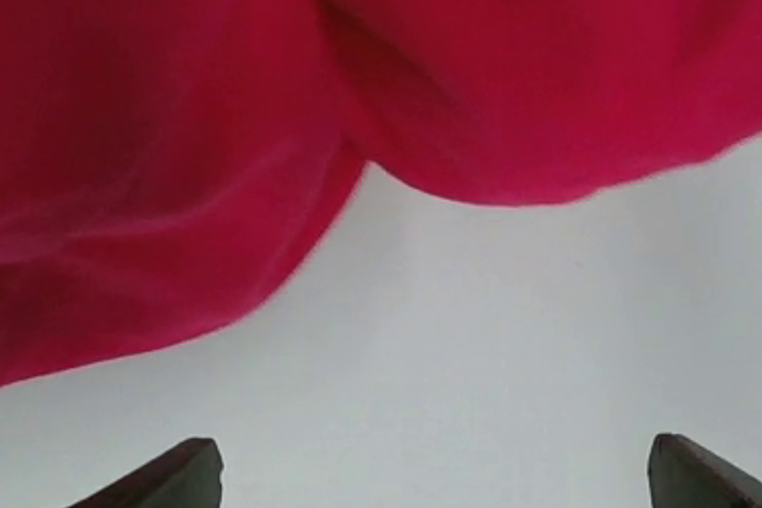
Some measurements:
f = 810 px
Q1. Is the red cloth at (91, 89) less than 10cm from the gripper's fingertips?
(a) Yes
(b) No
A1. (a)

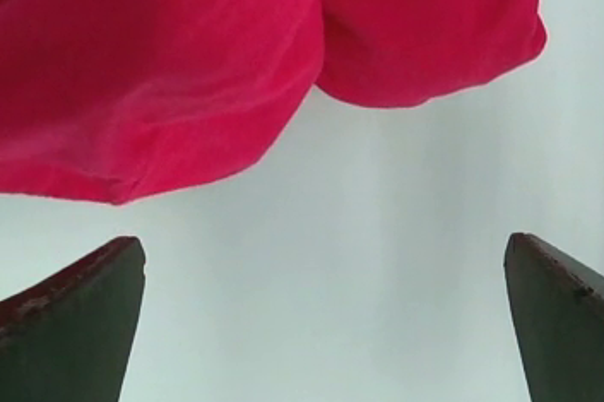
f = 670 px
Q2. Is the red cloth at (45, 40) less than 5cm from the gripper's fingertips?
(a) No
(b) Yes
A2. (a)

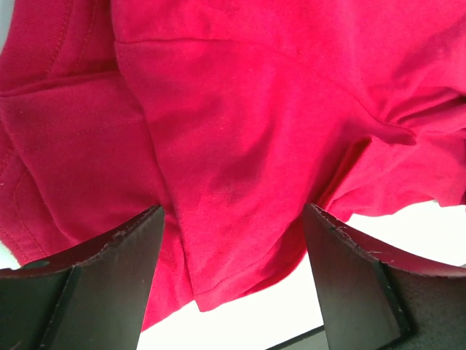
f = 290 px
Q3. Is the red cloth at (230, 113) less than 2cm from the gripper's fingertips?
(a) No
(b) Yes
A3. (a)

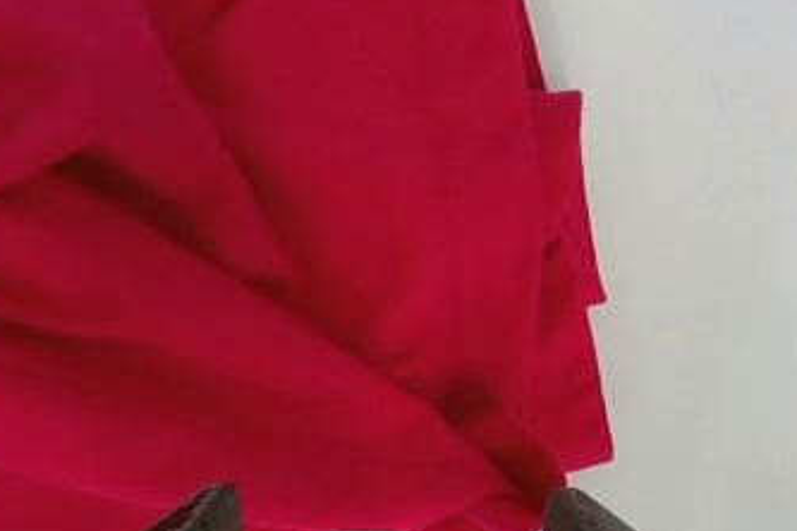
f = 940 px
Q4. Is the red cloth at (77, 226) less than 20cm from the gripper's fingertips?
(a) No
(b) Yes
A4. (b)

